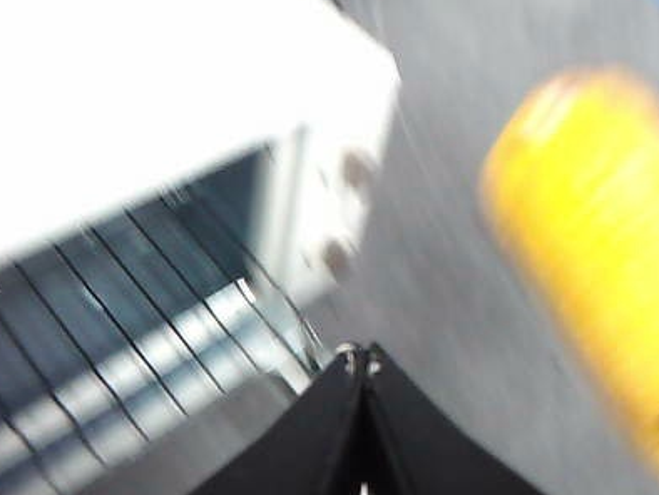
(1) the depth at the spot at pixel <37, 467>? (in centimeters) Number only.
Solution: 45.0
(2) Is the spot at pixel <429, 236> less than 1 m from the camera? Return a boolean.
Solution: True
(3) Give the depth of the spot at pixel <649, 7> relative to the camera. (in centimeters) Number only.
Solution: 84.3
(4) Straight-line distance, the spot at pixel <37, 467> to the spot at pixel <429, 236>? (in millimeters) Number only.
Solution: 307
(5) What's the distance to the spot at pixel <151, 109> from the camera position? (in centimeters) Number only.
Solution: 34.5
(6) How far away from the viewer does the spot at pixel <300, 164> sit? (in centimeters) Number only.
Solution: 39.7
